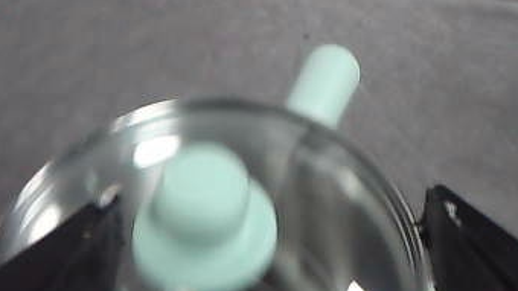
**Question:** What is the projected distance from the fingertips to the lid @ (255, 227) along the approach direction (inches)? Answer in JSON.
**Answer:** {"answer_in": 3.7}

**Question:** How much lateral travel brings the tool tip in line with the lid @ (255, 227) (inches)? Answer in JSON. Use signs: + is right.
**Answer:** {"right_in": -0.3}

